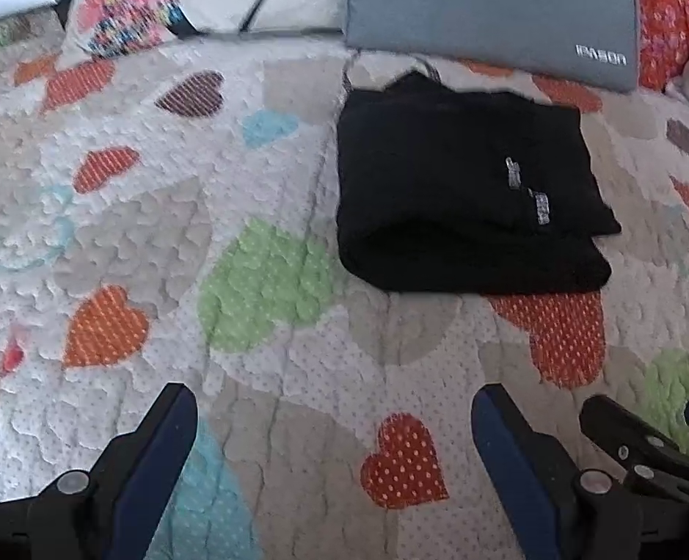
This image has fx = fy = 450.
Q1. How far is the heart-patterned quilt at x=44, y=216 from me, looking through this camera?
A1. About 29.8 centimeters.

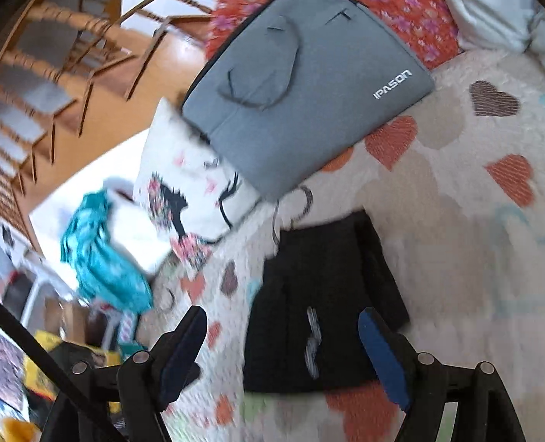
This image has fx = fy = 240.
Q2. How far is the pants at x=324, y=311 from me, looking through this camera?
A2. About 18.7 centimeters.

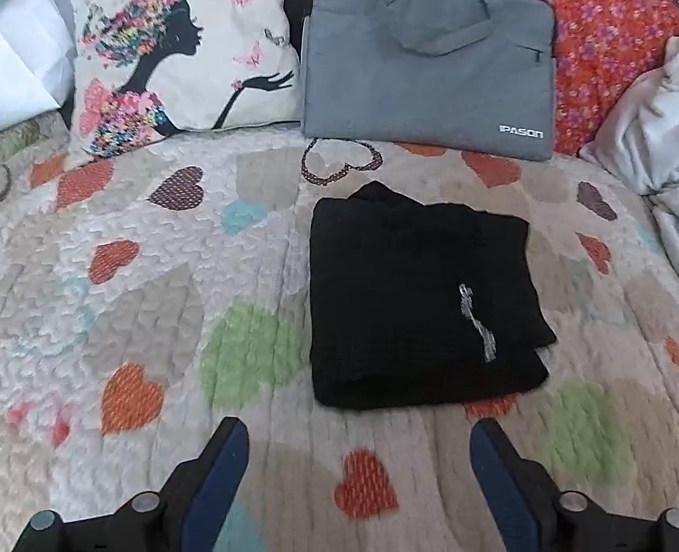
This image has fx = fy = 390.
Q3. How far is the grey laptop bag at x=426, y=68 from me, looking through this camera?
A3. About 47.6 centimeters.

